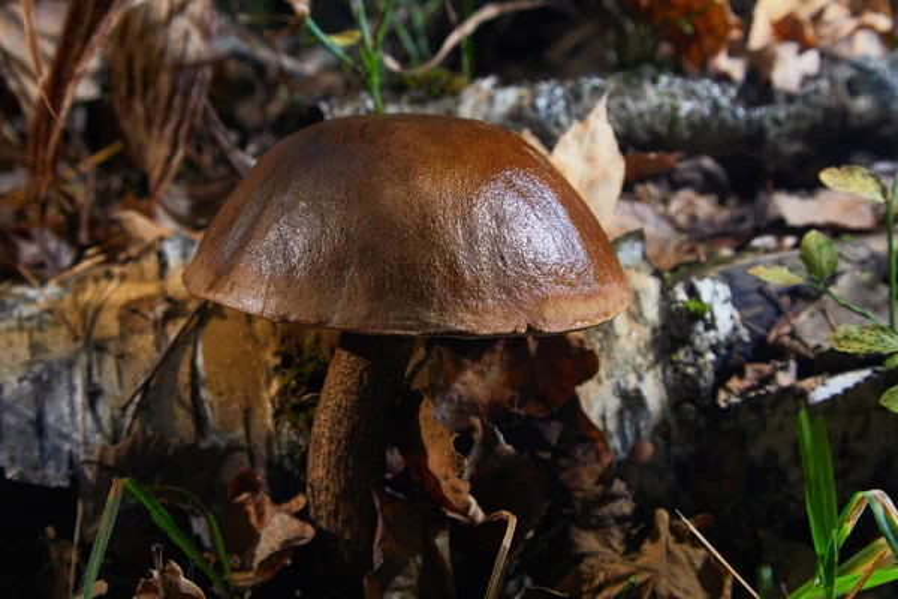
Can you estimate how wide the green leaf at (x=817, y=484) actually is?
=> 0.2 inches.
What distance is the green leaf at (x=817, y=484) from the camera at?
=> 6.7 inches.
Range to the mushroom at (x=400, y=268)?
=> 6.4 inches.
